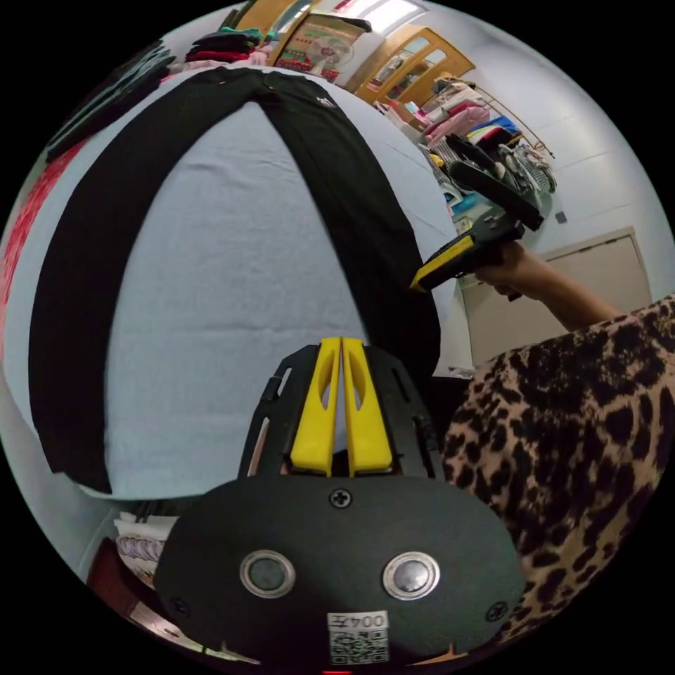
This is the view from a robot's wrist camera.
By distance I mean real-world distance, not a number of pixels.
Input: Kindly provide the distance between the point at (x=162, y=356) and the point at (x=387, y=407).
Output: Around 18.7 cm.
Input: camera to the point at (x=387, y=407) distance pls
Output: Close to 7.8 cm.
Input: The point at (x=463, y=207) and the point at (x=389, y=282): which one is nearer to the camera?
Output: I'd say the point at (x=389, y=282).
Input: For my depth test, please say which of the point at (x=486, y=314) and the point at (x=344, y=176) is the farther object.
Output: The point at (x=486, y=314).
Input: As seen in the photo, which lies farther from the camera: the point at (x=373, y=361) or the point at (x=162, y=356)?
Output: The point at (x=162, y=356) is the more distant one.
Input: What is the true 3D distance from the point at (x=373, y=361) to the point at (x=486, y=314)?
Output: roughly 203.7 cm
